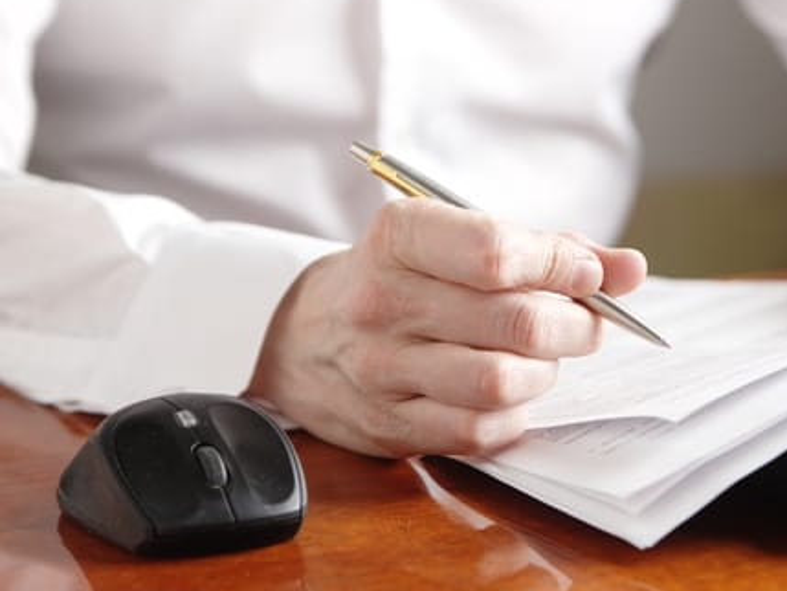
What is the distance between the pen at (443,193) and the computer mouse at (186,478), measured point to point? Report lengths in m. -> 0.150 m.
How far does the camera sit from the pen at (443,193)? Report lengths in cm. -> 80.3 cm.
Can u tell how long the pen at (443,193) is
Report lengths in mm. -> 132 mm.
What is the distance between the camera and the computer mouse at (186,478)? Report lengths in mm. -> 717 mm.
